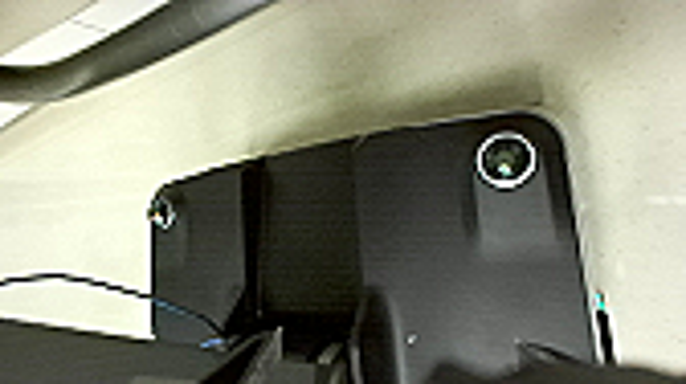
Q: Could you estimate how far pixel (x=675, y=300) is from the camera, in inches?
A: 20.7
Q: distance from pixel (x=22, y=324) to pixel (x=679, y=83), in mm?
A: 776
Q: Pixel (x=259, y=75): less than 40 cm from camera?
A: no
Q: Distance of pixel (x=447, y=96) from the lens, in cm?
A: 66.1
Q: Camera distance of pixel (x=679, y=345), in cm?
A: 52.5
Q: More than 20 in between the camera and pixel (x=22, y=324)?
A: no
